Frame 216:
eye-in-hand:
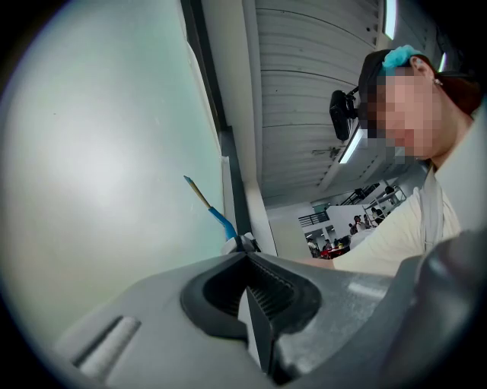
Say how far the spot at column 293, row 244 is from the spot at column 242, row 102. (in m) My estimate is 1.70 metres.
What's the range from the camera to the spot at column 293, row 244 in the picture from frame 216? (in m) Maybe 1.32 metres.
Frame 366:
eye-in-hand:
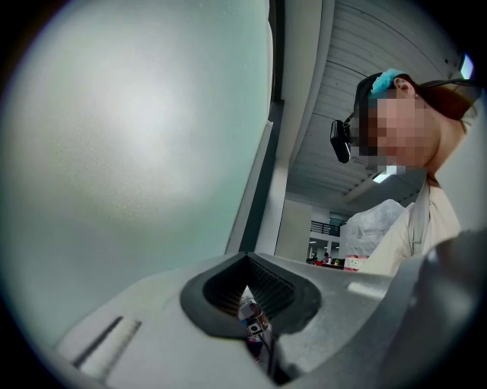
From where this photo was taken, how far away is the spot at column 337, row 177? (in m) The spot at column 337, row 177 sits about 2.13 metres away.
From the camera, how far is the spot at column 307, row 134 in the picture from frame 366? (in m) The camera is 1.55 metres from the spot at column 307, row 134 in the picture from frame 366.
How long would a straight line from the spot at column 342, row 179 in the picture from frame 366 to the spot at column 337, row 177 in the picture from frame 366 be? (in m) Close to 0.17 metres.
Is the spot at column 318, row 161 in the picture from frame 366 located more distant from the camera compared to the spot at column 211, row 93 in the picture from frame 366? Yes
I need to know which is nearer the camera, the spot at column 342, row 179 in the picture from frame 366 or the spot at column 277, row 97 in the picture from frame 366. It looks like the spot at column 277, row 97 in the picture from frame 366 is nearer.
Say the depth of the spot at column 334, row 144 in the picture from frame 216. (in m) I'd say 1.78 metres.
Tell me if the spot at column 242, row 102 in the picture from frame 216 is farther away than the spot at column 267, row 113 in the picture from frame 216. No
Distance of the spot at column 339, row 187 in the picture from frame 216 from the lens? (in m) It's 2.93 metres away.
